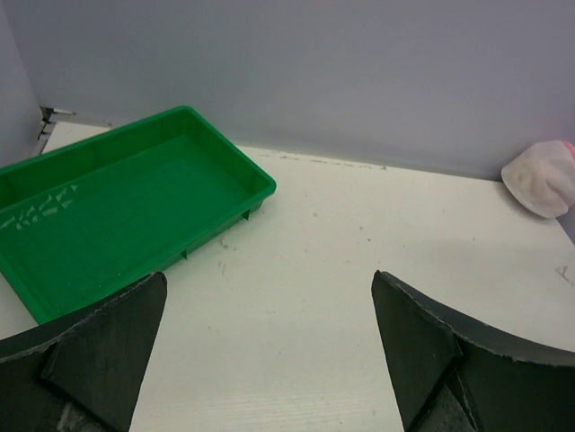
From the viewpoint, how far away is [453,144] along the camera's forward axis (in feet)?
2.643

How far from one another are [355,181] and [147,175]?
0.403 meters

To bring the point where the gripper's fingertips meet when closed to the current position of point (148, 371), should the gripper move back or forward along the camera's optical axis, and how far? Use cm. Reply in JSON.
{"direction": "forward", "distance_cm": 27.4}

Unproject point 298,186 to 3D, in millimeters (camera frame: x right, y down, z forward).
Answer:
(10, -62, 682)

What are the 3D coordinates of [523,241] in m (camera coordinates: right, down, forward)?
(0.504, 0.050, 0.759)

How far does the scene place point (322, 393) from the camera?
45.9cm

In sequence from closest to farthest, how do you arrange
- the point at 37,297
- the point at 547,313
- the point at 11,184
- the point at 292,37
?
1. the point at 37,297
2. the point at 11,184
3. the point at 292,37
4. the point at 547,313

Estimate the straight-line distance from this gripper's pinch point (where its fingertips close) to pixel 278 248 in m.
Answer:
0.432

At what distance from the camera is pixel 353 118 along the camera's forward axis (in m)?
0.727

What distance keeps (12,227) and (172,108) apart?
339 millimetres

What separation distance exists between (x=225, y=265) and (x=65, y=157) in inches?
11.40

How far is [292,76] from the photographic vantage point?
2.101 feet

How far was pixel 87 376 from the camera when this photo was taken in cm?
8.8

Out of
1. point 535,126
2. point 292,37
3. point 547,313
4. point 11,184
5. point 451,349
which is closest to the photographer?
point 451,349

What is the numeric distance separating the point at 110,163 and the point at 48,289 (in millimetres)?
231

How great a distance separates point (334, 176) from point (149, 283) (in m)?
0.622

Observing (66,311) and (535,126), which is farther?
(535,126)

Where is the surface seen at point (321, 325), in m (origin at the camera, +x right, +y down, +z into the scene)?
(0.041, 0.157, 0.517)

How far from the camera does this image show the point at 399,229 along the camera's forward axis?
2.238 feet

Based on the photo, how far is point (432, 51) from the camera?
2.048ft

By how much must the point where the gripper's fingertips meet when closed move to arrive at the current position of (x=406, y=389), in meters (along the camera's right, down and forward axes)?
(0.044, 0.030, -0.038)

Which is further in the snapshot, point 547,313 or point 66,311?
point 547,313

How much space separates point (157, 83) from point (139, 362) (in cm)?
62.3

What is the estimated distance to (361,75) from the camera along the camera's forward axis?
0.649 metres

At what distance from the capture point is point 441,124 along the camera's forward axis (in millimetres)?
756

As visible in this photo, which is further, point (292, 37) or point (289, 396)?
point (292, 37)

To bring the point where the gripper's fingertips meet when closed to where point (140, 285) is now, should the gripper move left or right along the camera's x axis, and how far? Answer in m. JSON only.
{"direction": "left", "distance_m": 0.046}
